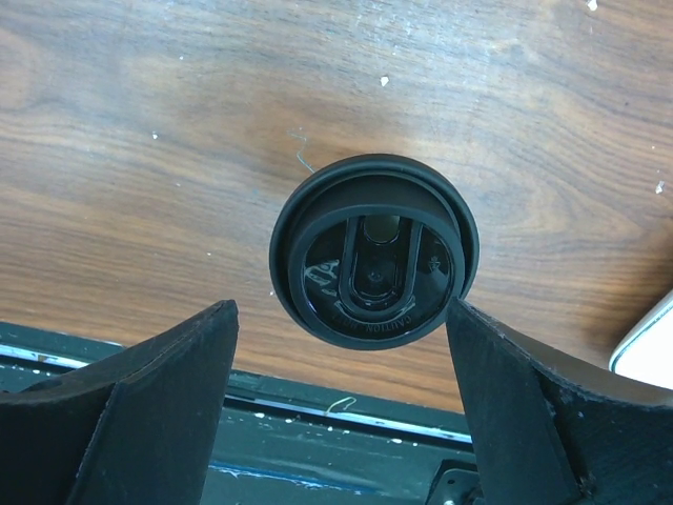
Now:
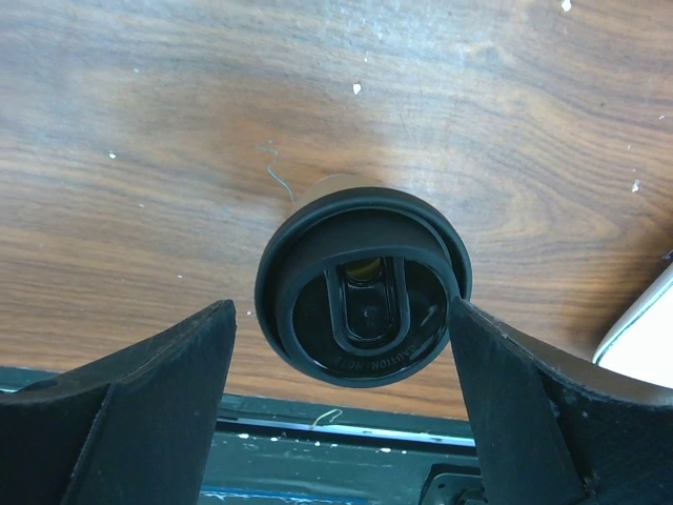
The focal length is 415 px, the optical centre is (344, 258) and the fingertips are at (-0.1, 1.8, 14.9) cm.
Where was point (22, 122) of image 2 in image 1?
[78, 103]
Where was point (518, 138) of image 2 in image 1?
[541, 134]
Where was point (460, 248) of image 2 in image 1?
[469, 223]
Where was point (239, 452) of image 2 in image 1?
[254, 431]
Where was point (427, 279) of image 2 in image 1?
[435, 246]
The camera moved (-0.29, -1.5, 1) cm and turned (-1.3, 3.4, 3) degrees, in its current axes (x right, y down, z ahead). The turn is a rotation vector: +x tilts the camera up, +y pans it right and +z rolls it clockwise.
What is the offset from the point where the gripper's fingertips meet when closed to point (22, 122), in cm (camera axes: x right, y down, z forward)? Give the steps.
In image 1: (78, 103)
Lens distortion: small
Without the rotation = (78, 103) rotated by (1.3, -3.4, -3) degrees = (31, 101)
Disparity in y = 101 - 122 = -21 px
Pixels from centre = 101 - 258 = -157 px
Depth = (focal length · move down - pixels from centre · move ahead) / disparity = (415 · (-1.5) - (-157) · 1) / (-21) = (-622.5 - (-157)) / (-21) = -465.5 / (-21) = 22.2 cm
Right of the camera ≈ -17.5 cm
Down from the camera ≈ -7.4 cm
Offset = (right, down, depth) - fingertips = (-17.5, -7.4, 22.2) - (-0.1, 1.8, 14.9) = (-17.4, -9.2, 7.3) cm
Would the fingertips close on that exact spot? no
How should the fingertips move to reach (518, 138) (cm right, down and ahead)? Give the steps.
In image 1: (541, 134)
Lens distortion: small
Without the rotation = (541, 134) rotated by (1.3, -3.4, -3) degrees = (506, 118)
Disparity in y = 118 - 138 = -20 px
Pixels from centre = 118 - 258 = -140 px
Depth = (focal length · move down - pixels from centre · move ahead) / disparity = (415 · (-1.5) - (-140) · 1) / (-20) = (-622.5 - (-140)) / (-20) = -482.5 / (-20) = 24.1 cm
Right of the camera ≈ 10.2 cm
Down from the camera ≈ -7.1 cm
Offset = (right, down, depth) - fingertips = (10.2, -7.1, 24.1) - (-0.1, 1.8, 14.9) = (10.3, -8.9, 9.2) cm
Would the fingertips close on that exact spot? no
